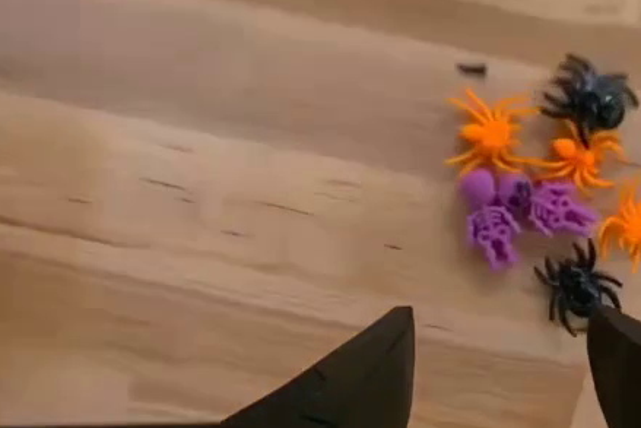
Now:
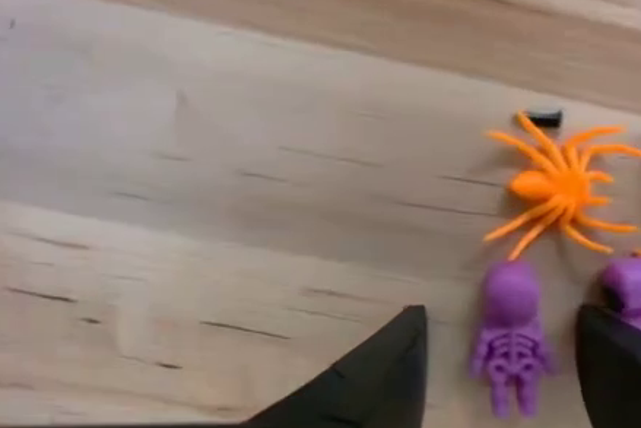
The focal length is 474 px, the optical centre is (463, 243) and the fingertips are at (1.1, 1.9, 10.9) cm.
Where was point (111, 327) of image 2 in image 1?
[199, 205]
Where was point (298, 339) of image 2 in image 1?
[322, 216]
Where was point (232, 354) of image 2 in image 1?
[279, 226]
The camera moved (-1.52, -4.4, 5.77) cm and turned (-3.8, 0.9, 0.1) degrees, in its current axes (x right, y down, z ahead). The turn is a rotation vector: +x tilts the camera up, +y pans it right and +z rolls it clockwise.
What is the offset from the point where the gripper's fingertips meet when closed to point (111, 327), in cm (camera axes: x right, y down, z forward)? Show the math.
In image 1: (199, 205)
Lens distortion: small
With the camera's turn undone = (199, 205) rotated by (3.8, -0.9, -0.1) degrees = (187, 173)
Parallax in y = 173 - 327 = -154 px
Pixels from centre = 173 - 243 = -70 px
Depth = (focal length * move down - pixels from centre * move ahead) / parallax = (474 * (-4.4) - (-70) * 5.77) / (-154) = (-2085.6 - (-403.9)) / (-154) = -1681.7 / (-154) = 10.9 cm
Right of the camera = (x - centre x) * depth / focal length = (111 - 463) * 10.9 / 474 = -8.1 cm
Down from the camera = (y - centre y) * depth / focal length = (327 - 243) * 10.9 / 474 = 1.9 cm
From the fingertips = (right, down, depth) - fingertips = (-8.1, 1.9, 10.9) - (1.1, 1.9, 10.9) = (-9.2, 0.0, 0.0) cm
Would the fingertips close on that exact spot? no
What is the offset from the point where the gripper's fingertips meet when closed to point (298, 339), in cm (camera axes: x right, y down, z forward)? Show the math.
In image 1: (322, 216)
Lens distortion: small
With the camera's turn undone = (322, 216) rotated by (3.8, -0.9, -0.1) degrees = (313, 184)
Parallax in y = 184 - 339 = -155 px
Pixels from centre = 184 - 243 = -59 px
Depth = (focal length * move down - pixels from centre * move ahead) / parallax = (474 * (-4.4) - (-59) * 5.77) / (-155) = (-2085.6 - (-340.43)) / (-155) = -1745.17 / (-155) = 11.3 cm
Right of the camera = (x - centre x) * depth / focal length = (298 - 463) * 11.3 / 474 = -3.9 cm
Down from the camera = (y - centre y) * depth / focal length = (339 - 243) * 11.3 / 474 = 2.3 cm
From the fingertips = (right, down, depth) - fingertips = (-3.9, 2.3, 11.3) - (1.1, 1.9, 10.9) = (-5.0, 0.4, 0.4) cm
Would the fingertips close on that exact spot? maybe
